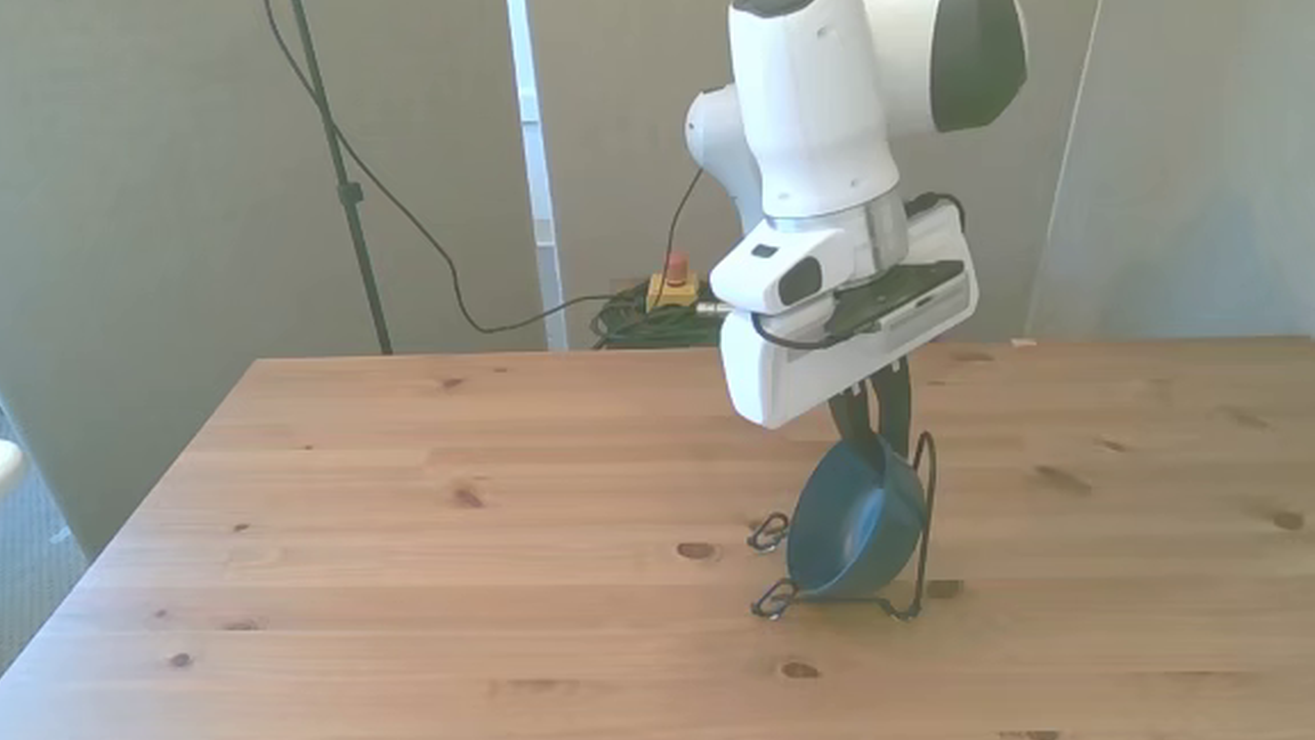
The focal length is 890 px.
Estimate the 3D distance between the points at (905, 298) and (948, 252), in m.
0.046
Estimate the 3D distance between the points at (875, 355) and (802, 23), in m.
0.219
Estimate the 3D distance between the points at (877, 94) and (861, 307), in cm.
13.6
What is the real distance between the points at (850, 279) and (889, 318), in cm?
6.5
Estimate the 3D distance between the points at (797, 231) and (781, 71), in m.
0.094
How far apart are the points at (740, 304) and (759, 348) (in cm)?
2.9
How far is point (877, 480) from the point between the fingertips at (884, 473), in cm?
2.1
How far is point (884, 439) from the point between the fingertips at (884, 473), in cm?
2.6
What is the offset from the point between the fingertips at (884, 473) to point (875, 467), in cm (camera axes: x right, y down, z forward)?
-1.2, -0.6, -2.3
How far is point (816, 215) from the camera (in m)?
0.539
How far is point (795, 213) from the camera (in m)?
0.542
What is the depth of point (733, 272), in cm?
56.3
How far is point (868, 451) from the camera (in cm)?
63.7
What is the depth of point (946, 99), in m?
0.564
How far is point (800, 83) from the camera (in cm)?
50.2
